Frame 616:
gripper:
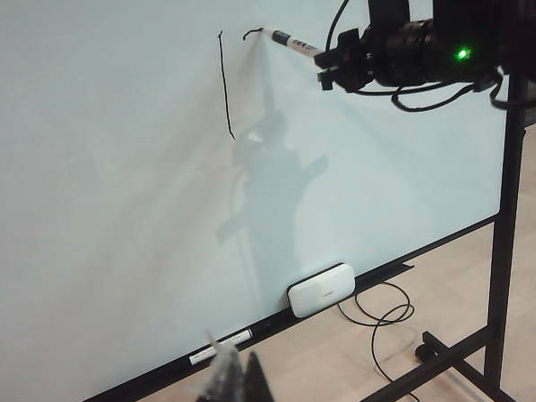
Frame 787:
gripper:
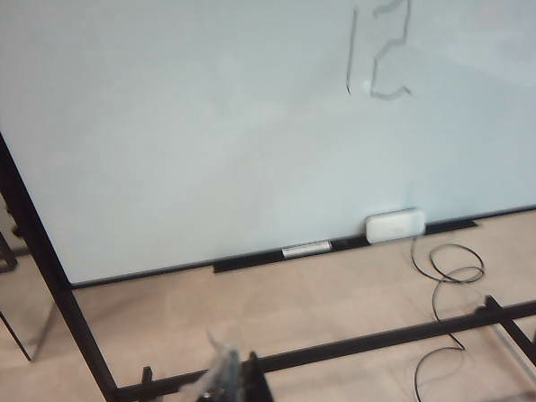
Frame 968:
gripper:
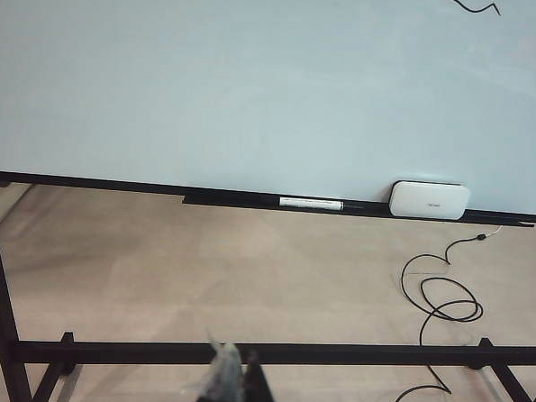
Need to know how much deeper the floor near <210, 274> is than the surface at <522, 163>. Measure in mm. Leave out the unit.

902

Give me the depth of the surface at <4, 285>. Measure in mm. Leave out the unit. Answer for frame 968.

741

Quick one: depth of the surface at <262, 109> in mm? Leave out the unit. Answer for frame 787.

740

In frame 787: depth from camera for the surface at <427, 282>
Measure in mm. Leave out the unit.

1707

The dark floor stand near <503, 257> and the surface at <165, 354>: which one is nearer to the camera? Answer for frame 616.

surface at <165, 354>

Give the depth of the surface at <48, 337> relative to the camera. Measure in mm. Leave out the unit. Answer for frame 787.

1724

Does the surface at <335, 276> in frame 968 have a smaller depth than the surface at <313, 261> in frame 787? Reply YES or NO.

YES

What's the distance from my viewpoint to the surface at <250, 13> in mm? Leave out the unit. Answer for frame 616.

546

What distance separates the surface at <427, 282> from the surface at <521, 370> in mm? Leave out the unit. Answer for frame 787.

479

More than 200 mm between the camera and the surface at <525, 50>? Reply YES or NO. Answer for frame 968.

YES

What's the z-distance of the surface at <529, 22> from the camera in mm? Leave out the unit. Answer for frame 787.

721

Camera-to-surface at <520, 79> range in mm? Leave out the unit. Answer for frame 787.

771

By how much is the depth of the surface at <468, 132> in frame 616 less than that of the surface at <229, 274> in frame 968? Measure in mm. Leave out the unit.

807

